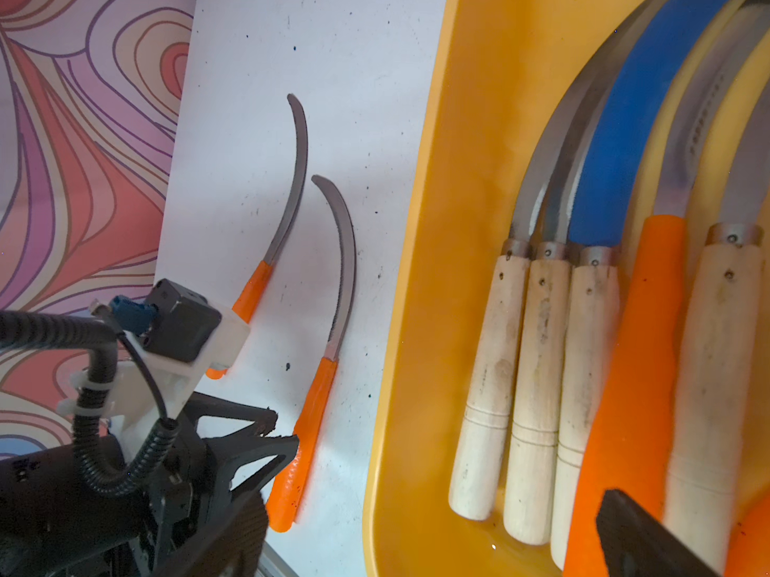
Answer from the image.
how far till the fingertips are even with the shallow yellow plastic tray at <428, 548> 47 millimeters in the pointing direction.
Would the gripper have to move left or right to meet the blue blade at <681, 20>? For the blue blade at <681, 20>, it's right.
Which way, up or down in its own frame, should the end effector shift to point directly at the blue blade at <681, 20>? For pointing at the blue blade at <681, 20>, the required vertical shift in the gripper's frame is up.
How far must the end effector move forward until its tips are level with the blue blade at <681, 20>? Estimated 140 millimeters.
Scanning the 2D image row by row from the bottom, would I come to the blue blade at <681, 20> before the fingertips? Nope.
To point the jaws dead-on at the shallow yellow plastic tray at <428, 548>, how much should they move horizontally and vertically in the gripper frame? Shift 5 millimeters to the left and 93 millimeters down.
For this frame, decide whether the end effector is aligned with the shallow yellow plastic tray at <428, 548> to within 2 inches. nope
